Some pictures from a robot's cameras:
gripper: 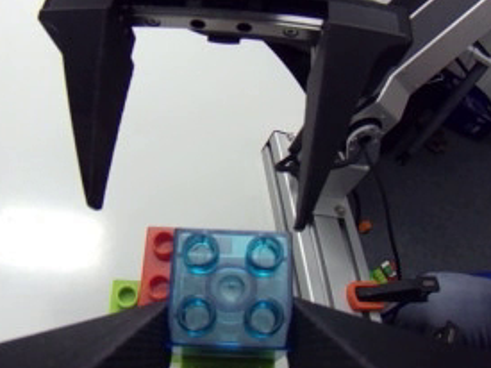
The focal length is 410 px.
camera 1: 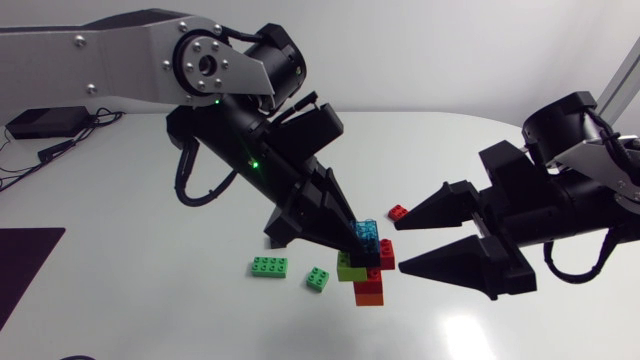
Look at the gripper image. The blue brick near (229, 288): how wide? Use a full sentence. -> A grasp on the blue brick near (229, 288) requires a jaw opening of about 3.0 cm.
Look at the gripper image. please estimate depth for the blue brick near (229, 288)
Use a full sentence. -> Seen from the camera, the blue brick near (229, 288) lies at a depth of 9.8 cm.
